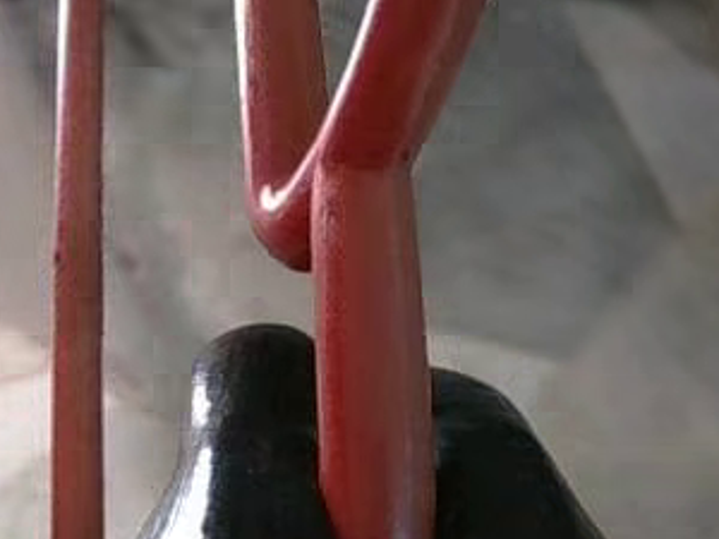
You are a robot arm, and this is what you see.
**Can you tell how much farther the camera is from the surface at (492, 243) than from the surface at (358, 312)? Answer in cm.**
89.2 cm

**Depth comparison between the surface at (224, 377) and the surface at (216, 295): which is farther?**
the surface at (216, 295)

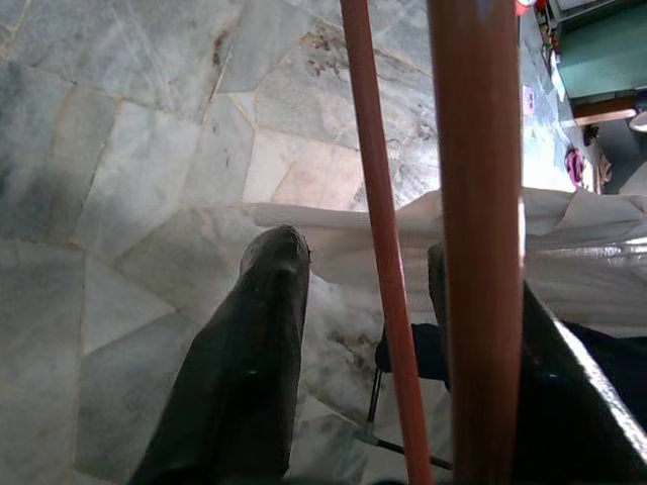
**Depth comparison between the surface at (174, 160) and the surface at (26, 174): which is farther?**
the surface at (174, 160)

